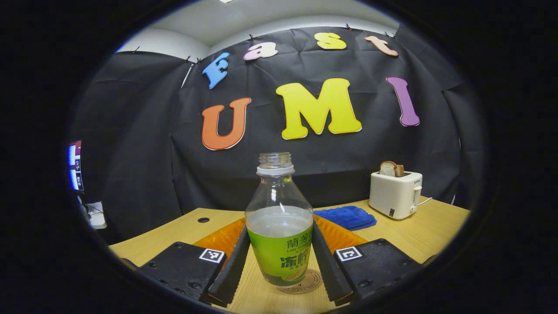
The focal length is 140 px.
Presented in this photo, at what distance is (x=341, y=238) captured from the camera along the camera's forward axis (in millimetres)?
81

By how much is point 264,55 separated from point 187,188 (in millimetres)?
1014

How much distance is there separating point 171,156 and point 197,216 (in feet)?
1.519

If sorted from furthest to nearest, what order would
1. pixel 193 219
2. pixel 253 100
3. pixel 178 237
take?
1. pixel 253 100
2. pixel 193 219
3. pixel 178 237

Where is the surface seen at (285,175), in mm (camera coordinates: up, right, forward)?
(-14, 4, 104)

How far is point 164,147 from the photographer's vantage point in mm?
638

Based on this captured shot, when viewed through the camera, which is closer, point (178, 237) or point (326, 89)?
point (178, 237)

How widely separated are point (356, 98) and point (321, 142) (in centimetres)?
29.2

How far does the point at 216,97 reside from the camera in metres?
0.676

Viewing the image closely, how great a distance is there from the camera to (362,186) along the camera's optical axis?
1.622 ft

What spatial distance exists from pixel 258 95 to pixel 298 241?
2.229 feet

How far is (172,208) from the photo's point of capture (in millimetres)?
614

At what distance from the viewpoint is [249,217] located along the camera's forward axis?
0.102 meters

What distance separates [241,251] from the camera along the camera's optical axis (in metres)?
0.079

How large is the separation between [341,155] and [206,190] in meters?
0.677

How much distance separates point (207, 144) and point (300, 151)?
0.467 meters

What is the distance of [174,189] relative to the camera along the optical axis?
0.662 meters

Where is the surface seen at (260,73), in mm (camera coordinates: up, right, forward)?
(532, -101, 611)

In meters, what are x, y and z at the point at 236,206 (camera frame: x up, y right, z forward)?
(-0.256, -0.209, 0.613)

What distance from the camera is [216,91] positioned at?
26.79 inches

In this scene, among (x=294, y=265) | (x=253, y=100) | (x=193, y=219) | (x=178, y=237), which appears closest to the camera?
(x=294, y=265)

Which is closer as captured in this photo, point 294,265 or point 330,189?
point 294,265
